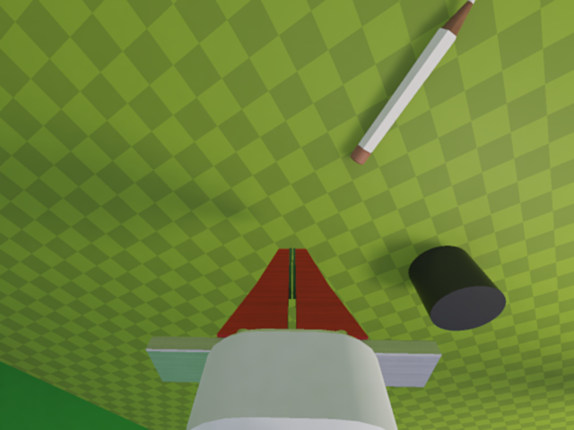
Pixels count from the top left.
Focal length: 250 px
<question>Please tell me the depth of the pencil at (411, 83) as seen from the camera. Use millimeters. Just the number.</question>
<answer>129</answer>
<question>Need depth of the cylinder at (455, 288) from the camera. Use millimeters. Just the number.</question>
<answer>165</answer>
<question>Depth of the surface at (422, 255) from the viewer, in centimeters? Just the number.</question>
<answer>19.9</answer>
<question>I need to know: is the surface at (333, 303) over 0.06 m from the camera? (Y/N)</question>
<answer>Y.</answer>
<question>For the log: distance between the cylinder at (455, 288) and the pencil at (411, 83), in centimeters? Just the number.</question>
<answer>13.1</answer>
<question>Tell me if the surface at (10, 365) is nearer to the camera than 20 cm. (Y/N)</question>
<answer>N.</answer>
